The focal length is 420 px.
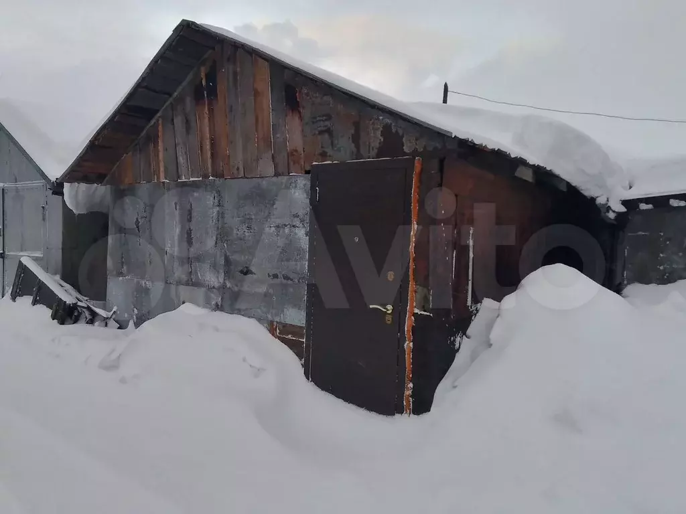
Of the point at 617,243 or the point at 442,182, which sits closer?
the point at 442,182

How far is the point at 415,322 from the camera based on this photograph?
359cm

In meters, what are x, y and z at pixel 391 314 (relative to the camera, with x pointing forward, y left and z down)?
(3.68, -0.43, 0.51)

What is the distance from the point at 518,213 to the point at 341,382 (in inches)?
99.8

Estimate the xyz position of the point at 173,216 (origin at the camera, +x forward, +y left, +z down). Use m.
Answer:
(5.65, 2.29, -0.55)

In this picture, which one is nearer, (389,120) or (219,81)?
(389,120)

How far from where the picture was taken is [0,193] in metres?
8.66

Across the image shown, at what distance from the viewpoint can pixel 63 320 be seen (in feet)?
21.4

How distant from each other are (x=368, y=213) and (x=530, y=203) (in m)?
2.05

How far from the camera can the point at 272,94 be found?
4434 mm

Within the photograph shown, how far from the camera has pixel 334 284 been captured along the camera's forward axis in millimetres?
4035

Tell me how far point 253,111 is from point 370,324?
8.75 ft

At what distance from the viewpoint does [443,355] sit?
373 cm

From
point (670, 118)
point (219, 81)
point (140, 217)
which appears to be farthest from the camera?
point (670, 118)

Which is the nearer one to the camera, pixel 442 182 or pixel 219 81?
pixel 442 182

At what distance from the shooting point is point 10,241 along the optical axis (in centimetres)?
852

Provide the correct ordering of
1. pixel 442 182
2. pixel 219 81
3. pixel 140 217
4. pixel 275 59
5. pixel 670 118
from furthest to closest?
pixel 670 118 → pixel 140 217 → pixel 219 81 → pixel 275 59 → pixel 442 182

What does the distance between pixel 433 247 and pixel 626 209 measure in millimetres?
3048

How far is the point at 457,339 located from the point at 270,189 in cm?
249

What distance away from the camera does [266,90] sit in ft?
14.7

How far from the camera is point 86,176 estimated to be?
20.6 feet

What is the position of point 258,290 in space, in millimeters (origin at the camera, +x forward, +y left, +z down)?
(4730, 956, 381)

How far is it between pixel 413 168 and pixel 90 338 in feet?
16.7
